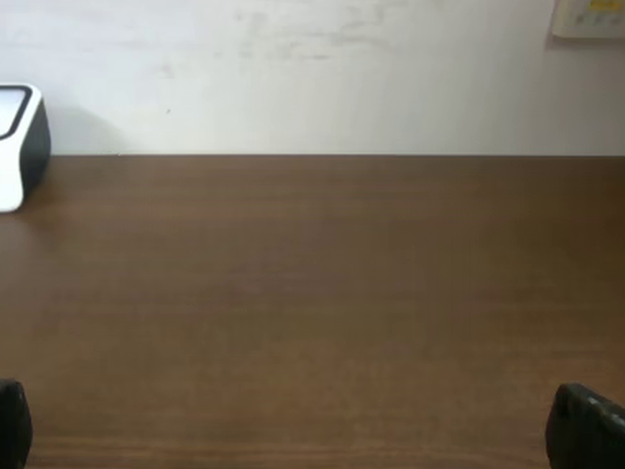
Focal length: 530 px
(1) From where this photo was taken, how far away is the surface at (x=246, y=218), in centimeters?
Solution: 49.6
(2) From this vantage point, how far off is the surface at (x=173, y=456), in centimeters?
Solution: 28.0
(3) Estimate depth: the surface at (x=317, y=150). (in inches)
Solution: 25.1
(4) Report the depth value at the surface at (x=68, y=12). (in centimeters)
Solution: 52.9
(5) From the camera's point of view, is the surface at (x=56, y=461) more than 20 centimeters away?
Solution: Yes
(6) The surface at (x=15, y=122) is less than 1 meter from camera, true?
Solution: Yes
